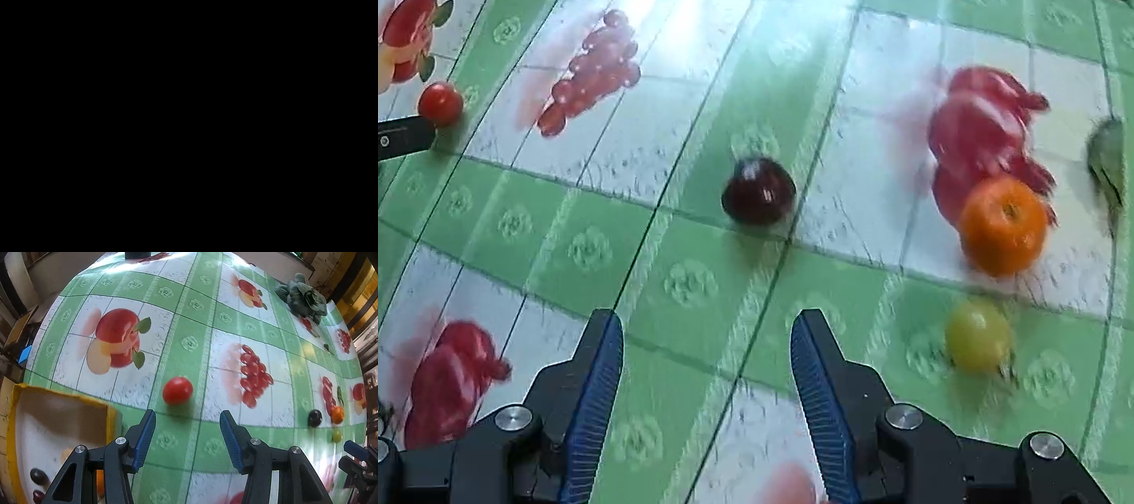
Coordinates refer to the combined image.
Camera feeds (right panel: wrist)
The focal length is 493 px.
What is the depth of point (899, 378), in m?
0.163
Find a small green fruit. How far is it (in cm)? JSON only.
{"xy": [977, 335], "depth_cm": 14.5}
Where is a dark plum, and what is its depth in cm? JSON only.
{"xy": [759, 192], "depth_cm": 18.8}
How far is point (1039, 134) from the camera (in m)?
0.185
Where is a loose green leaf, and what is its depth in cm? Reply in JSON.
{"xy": [1109, 158], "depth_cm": 16.5}
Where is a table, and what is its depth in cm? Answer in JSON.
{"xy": [695, 16], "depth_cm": 26.9}
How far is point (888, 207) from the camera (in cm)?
19.2
